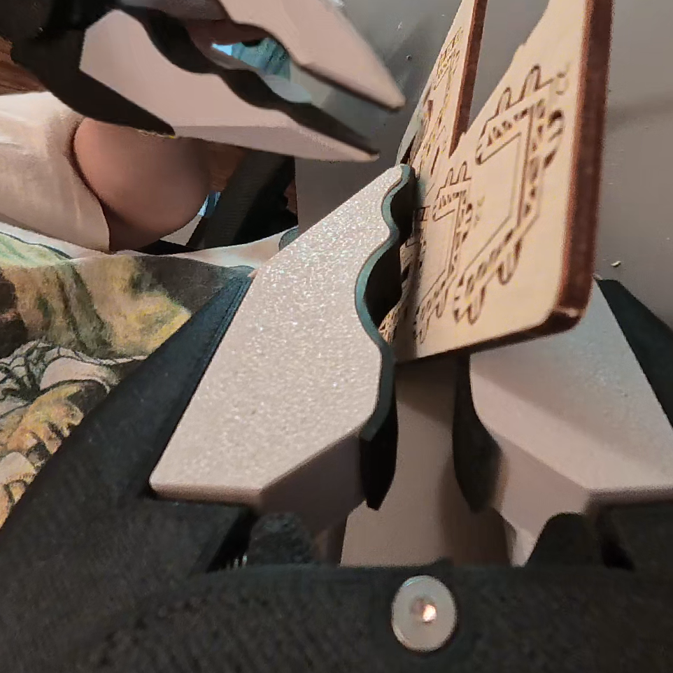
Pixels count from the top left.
Which would the camera see as farther away: the point at (208, 266) or the point at (464, 87)?
Answer: The point at (208, 266).
Guess how far the point at (124, 282) is from the lens. Round it. Don't use digits.
Answer: Fourteen inches.
In this image, is the point at (544, 407) over 1.6 inches away from the camera?
Answer: Yep.
I'd like the distance from the camera to the point at (198, 43). Round it. Don't use digits.
Answer: Eight inches.
Need depth of the point at (389, 26) from the camera. Round it. Don't use digits.
Answer: Ten inches.
Is the point at (127, 461) more distant from the camera than 6 inches?
Answer: Nope.
